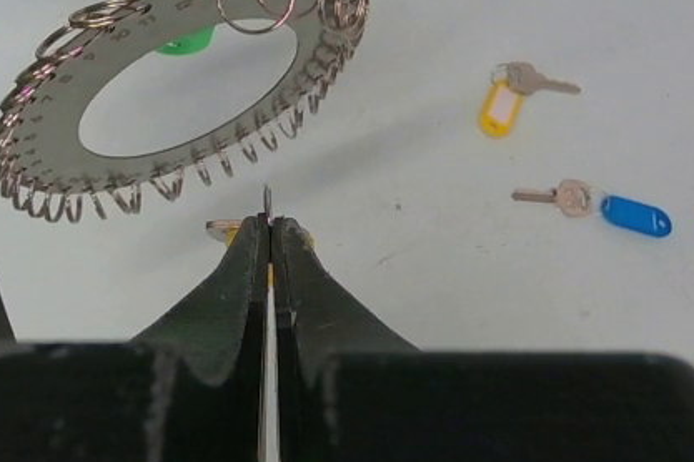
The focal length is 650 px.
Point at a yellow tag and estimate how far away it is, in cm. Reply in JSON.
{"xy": [500, 110], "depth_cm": 44.2}
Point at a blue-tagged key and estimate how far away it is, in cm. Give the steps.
Pixel: (641, 218)
Edges: (602, 207), (671, 226)
Apparent size = √((671 − 602)² + (226 − 207)²) = 72 px
Real size ≈ 4.6 cm
Depth = focal length × real size / apparent size = 650 × 4.6 / 72 = 41.5 cm
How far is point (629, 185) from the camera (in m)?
0.436
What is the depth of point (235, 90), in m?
0.442
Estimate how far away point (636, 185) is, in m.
0.436
